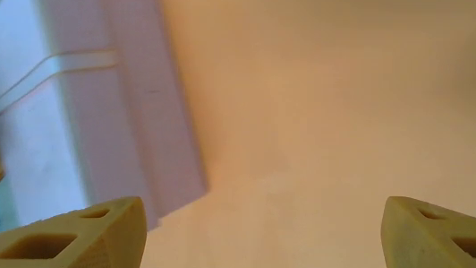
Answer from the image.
The gift box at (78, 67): how far in front of the fingers, along the direction the hand points? A rough figure will do. Tell me briefly.
Close to 9 cm.
Would the gripper have to move left or right to meet the gift box? Tell me briefly.
From what I can see, left.
